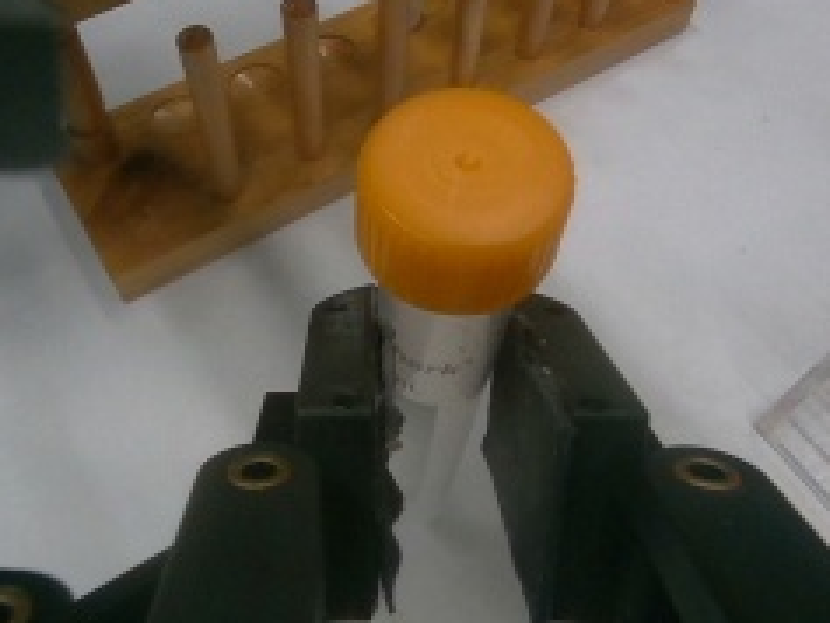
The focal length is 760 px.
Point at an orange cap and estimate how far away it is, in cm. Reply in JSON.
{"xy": [464, 155], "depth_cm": 5.7}
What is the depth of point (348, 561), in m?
0.08
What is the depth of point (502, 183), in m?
0.06
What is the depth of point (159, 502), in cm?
20.7
